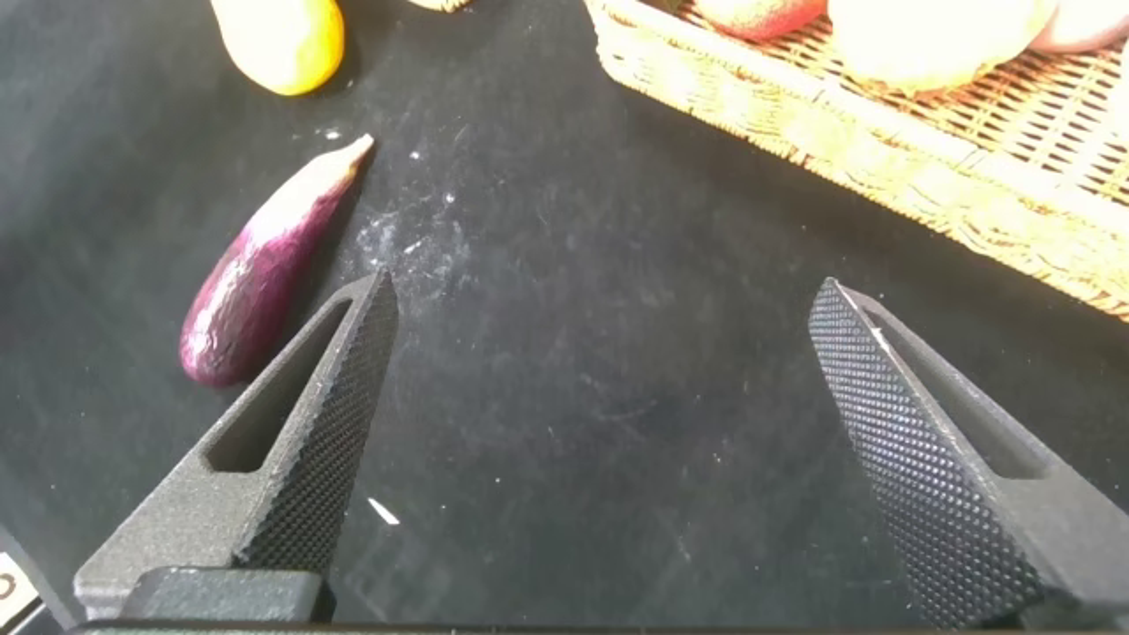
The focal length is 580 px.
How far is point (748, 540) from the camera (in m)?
0.26
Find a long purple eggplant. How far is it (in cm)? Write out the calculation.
Pixel: (237, 314)
Edge pixels: (205, 383), (313, 159)
Size in pixels = sqrt((313 - 205)**2 + (383 - 159)**2) = 249 px
Actual size ~ 14.5 cm
Depth = focal length * actual size / size in pixels = 580 * 14.5 / 249 = 33.8 cm
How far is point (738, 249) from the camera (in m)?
0.28
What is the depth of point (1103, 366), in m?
0.23
